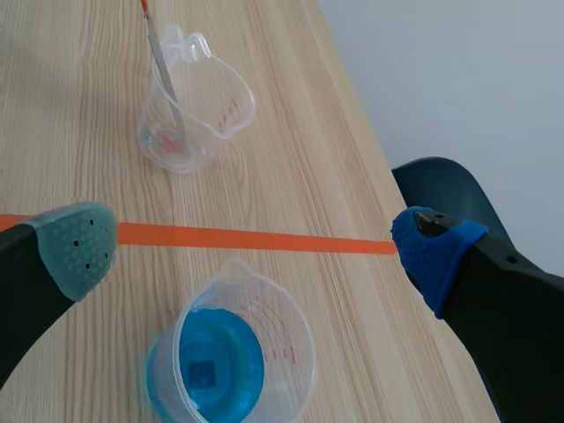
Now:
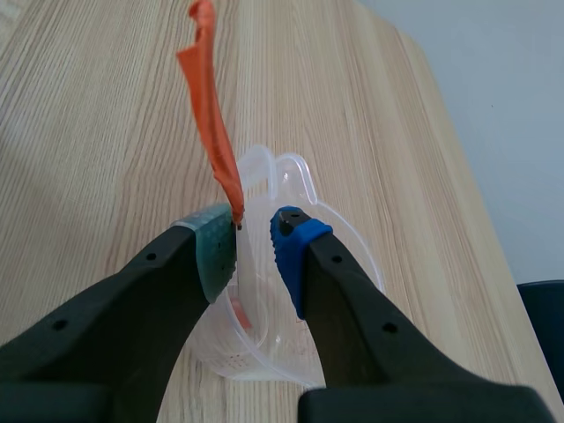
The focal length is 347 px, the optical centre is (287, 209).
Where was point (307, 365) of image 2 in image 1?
[224, 178]
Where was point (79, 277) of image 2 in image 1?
[64, 112]
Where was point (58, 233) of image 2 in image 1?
[44, 88]
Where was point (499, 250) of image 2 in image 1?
[374, 139]
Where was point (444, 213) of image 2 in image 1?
[328, 111]
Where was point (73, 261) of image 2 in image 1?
[58, 103]
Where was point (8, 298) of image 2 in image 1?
[22, 117]
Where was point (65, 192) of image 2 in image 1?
[43, 65]
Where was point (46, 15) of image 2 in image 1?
out of view
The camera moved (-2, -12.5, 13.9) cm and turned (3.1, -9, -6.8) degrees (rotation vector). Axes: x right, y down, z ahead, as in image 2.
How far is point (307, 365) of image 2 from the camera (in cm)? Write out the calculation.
Match in image 1: (224, 178)
Lens distortion: small
Corrected for the turn = (224, 178) rotated by (-3.1, 9, 6.8) degrees = (282, 193)
Disparity in y = 193 - 365 = -172 px
Pixels from centre = 193 - 209 = -16 px
Depth = (focal length × move down - pixels from centre × move ahead) / disparity = (347 × (-12.5) - (-16) × 13.9) / (-172) = (-4337.5 - (-222.4)) / (-172) = -4115.1 / (-172) = 23.9 cm
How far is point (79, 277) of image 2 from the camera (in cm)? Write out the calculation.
Match in image 1: (64, 112)
Lens distortion: small
Corrected for the turn = (64, 112) rotated by (-3.1, 9, 6.8) degrees = (147, 118)
Disparity in y = 118 - 277 = -159 px
Pixels from centre = 118 - 209 = -91 px
Depth = (focal length × move down - pixels from centre × move ahead) / disparity = (347 × (-12.5) - (-91) × 13.9) / (-159) = (-4337.5 - (-1264.9)) / (-159) = -3072.6 / (-159) = 19.3 cm
